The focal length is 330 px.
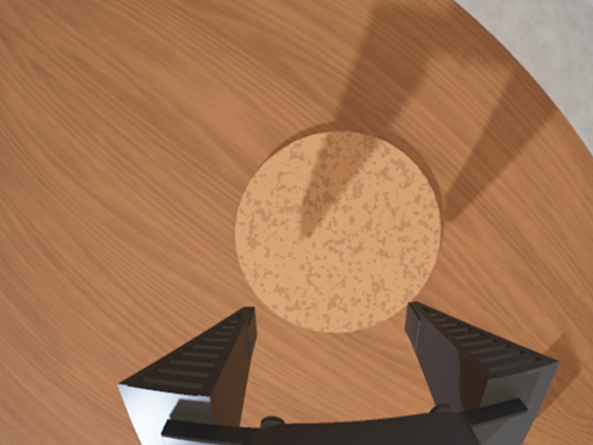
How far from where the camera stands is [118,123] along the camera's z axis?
143mm

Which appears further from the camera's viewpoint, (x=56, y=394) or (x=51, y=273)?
(x=56, y=394)

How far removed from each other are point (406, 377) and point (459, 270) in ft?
0.226

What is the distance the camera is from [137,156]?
146mm

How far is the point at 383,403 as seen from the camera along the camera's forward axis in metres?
0.170

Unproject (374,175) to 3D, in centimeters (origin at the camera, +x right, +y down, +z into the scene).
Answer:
(3.4, -2.0, 14.0)

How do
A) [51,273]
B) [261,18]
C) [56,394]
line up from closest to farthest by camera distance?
[261,18] → [51,273] → [56,394]

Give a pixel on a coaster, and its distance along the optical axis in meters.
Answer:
[337, 232], 0.146 meters

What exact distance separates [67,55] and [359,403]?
26.0cm

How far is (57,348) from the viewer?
172 mm

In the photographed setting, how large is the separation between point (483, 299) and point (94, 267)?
8.45 inches

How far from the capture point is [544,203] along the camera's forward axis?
143 mm

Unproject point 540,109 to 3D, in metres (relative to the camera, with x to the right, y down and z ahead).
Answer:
(0.130, -0.060, 0.133)

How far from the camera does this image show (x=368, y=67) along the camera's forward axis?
134 millimetres

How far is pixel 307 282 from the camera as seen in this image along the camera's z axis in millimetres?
151

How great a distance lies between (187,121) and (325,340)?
128 millimetres

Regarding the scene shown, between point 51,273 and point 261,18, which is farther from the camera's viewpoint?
point 51,273

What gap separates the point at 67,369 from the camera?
0.577 ft
